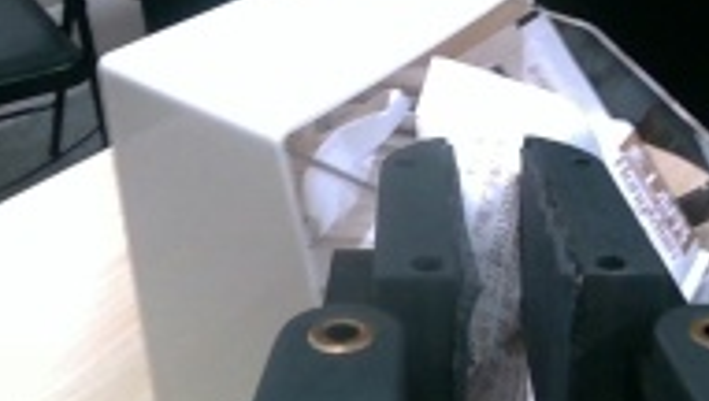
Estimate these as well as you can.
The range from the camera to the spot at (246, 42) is 22.9 centimeters.
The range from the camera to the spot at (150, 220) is 24.0 centimeters.
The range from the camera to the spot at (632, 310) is 7.6 centimeters.
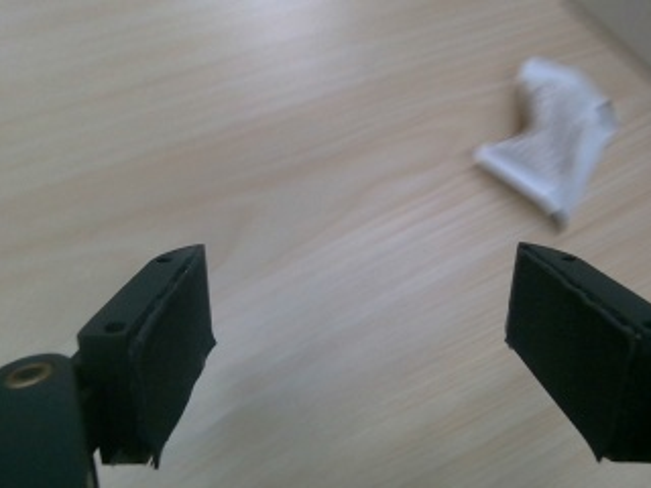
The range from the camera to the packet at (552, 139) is 19.4 centimeters.
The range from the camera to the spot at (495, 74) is 21.0 centimeters.
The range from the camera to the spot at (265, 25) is 21.3 centimeters.
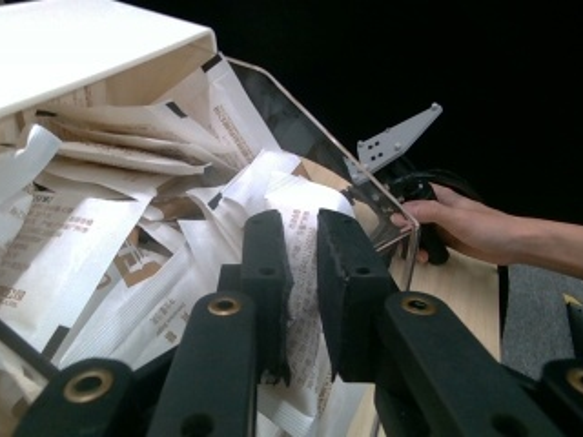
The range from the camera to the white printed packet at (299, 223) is 11.3 centimeters.
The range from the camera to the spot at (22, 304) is 9.1 centimeters.
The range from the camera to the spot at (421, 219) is 39.2 centimeters.
